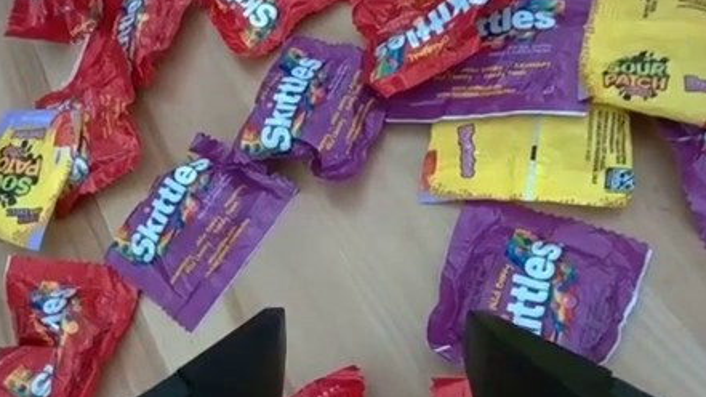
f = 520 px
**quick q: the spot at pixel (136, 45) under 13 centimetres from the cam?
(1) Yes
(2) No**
2

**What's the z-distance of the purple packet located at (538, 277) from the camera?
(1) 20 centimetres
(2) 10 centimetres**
1

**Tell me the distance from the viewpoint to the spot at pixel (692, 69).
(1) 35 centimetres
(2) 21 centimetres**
2

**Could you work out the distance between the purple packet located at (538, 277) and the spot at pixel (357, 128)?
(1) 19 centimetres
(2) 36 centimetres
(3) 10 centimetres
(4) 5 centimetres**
3

